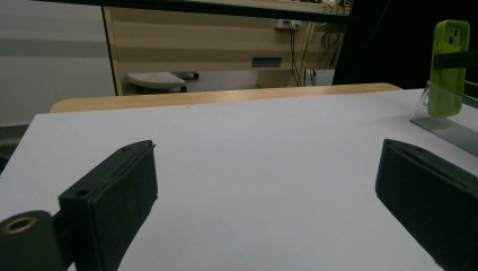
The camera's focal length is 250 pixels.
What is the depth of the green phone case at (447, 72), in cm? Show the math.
Real span ≈ 15.0 cm
Opposite edges: (443, 117), (453, 20)
Apparent span = √((453 - 443)² + (117 - 20)²) = 98 px
Depth = focal length · real span / apparent span = 250 · 15.0 / 98 = 38.3 cm
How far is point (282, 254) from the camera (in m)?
0.189
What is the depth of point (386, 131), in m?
0.388
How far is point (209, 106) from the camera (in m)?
0.397
